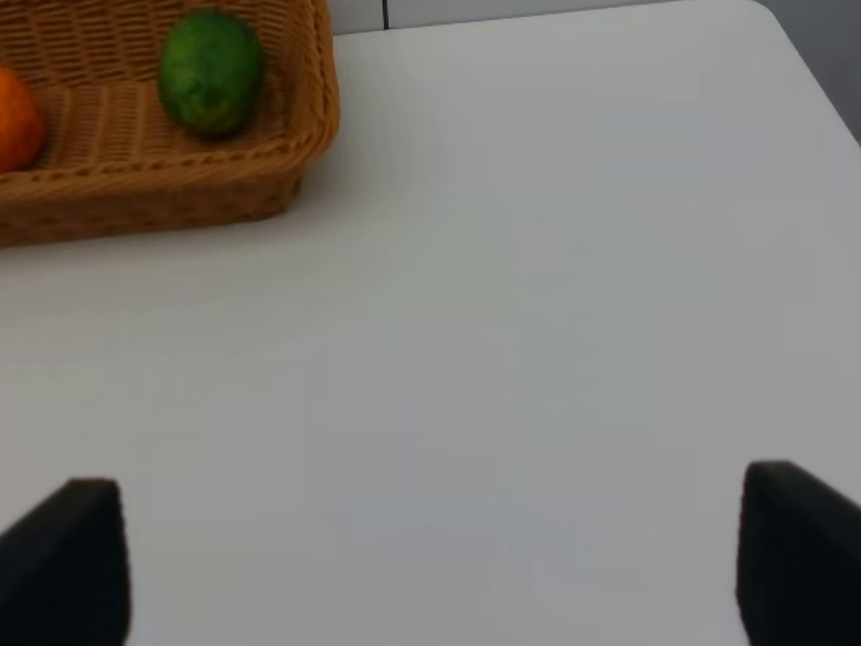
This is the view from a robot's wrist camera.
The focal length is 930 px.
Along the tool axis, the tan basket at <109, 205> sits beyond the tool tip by 354mm.
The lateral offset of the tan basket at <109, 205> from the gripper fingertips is 150mm left.
